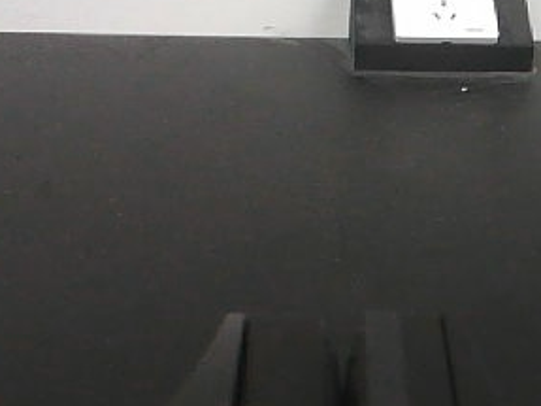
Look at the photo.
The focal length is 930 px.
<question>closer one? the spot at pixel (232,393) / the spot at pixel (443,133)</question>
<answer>spot at pixel (232,393)</answer>
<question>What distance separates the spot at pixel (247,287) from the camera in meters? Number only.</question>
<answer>0.460</answer>
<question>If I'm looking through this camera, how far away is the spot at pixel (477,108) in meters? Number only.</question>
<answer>0.670</answer>
